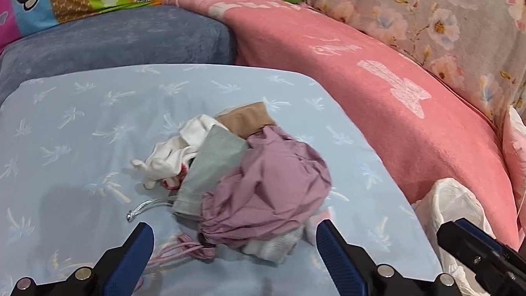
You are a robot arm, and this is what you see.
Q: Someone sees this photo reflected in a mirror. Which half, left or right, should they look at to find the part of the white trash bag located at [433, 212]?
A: left
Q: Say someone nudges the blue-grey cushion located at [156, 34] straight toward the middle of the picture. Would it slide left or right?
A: right
